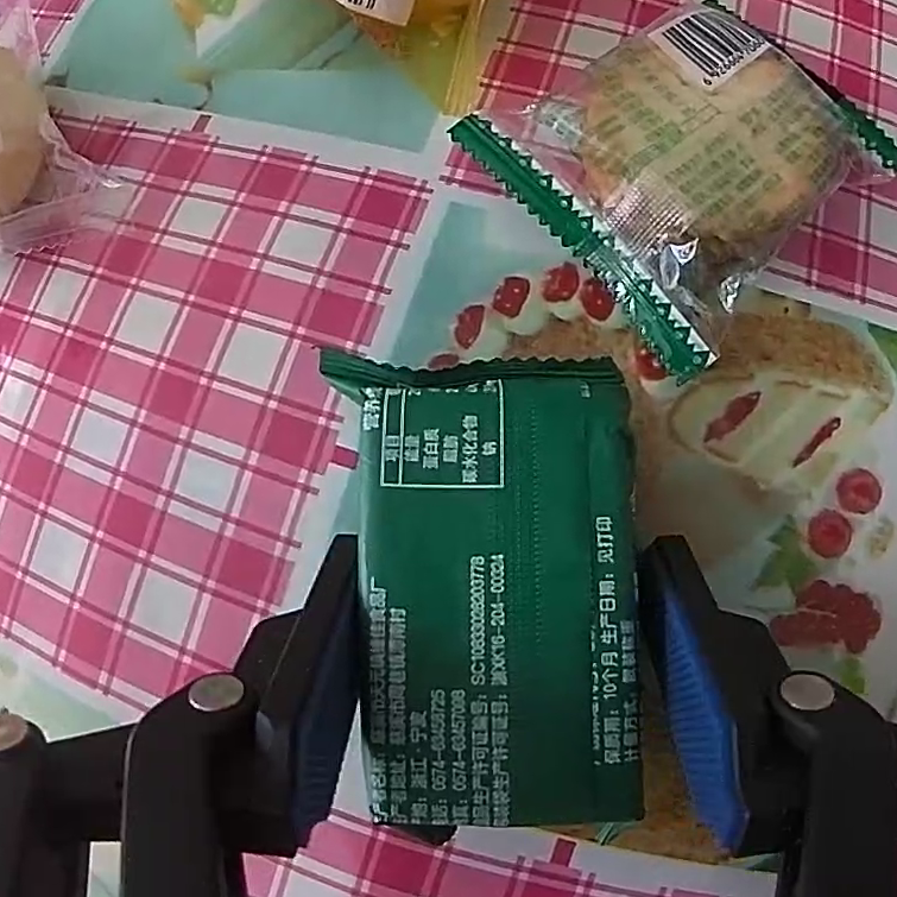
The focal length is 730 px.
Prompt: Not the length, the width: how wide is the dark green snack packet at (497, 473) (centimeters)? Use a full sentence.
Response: The span of the dark green snack packet at (497, 473) from edge to edge is 4.0cm.

